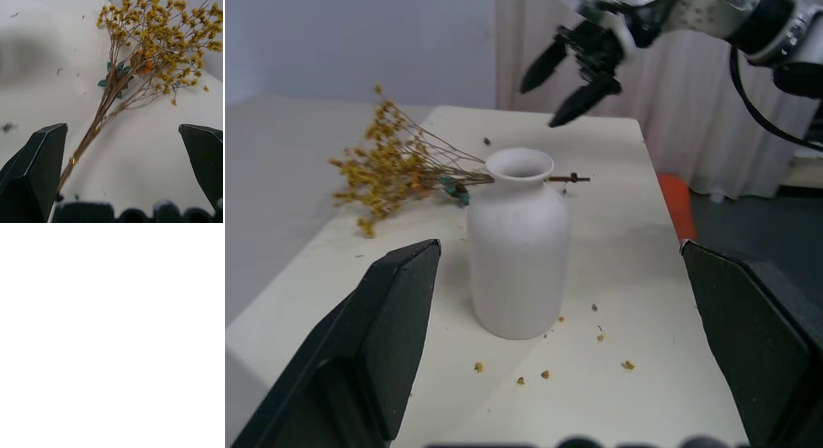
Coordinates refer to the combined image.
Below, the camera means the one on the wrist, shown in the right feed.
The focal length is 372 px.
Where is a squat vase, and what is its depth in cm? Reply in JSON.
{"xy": [516, 248], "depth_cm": 23.9}
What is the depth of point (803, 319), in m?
0.063
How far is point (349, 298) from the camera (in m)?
0.069
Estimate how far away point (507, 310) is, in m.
0.268
